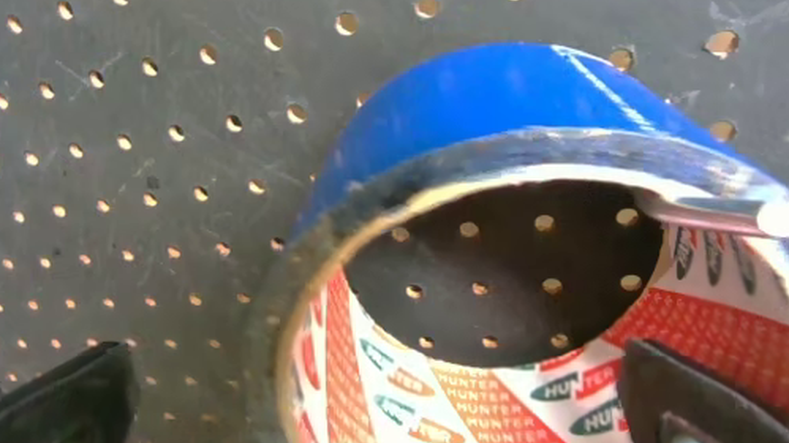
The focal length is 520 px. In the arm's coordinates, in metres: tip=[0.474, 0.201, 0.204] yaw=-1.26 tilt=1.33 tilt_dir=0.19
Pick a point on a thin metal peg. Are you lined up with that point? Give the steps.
Thin metal peg: pixel (721, 214)
Where the gripper would land if lowered vertically: (379, 348)
Offset right in the picture ≈ 0.024 m
Offset up in the picture ≈ 0.000 m
Picture right, in the arm's axes = (cos(yaw), sin(yaw)) = (cos(-1.26), sin(-1.26)) = (0.306, -0.952)
Picture up, in the arm's axes = (-sin(yaw), cos(yaw)) = (0.952, 0.306)
Move = offset right × picture right + offset up × picture up = 0.024 × (0.306, -0.952) + 0.000 × (0.952, 0.306) = (0.007, -0.023) m
New position = tip + move = (0.474, 0.201) + (0.007, -0.023) = (0.481, 0.178) m
Distance to move = √(0.007² + (-0.023)²) = 0.024 m
Lined up (within 0.02 m)? 0.024 ≥ 0.02, so no
